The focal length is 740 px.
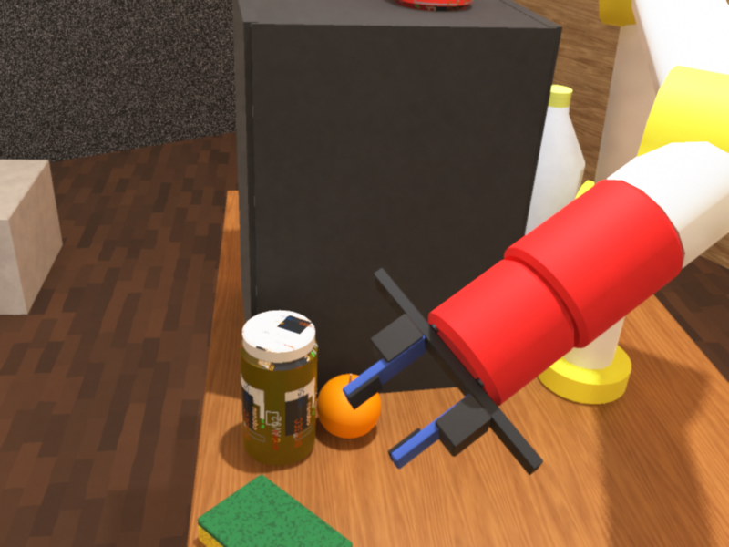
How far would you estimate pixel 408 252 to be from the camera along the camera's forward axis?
74.1 cm

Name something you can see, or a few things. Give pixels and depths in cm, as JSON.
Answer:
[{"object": "jar", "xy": [279, 387], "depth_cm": 66.6}]

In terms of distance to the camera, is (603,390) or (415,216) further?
(603,390)

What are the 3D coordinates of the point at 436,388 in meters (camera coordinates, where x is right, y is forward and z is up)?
(0.081, 0.838, -0.130)

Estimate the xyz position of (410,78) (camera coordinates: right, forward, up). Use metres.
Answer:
(0.040, 0.652, 0.170)

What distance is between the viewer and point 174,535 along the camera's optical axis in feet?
5.859

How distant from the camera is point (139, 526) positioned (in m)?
1.804

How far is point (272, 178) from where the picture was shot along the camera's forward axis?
2.211 feet

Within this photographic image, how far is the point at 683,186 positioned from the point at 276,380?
40.4 cm

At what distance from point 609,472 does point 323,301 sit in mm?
331

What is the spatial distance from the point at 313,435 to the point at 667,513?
0.341 m

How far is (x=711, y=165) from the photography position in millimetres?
366

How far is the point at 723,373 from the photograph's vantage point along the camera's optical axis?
248.2 cm

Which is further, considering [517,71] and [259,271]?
[259,271]

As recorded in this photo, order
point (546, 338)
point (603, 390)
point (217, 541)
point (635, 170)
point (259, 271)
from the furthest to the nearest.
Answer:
point (603, 390), point (259, 271), point (217, 541), point (635, 170), point (546, 338)

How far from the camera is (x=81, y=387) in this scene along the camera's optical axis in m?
2.238

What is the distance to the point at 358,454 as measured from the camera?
74.1 centimetres

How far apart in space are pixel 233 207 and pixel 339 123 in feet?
1.947
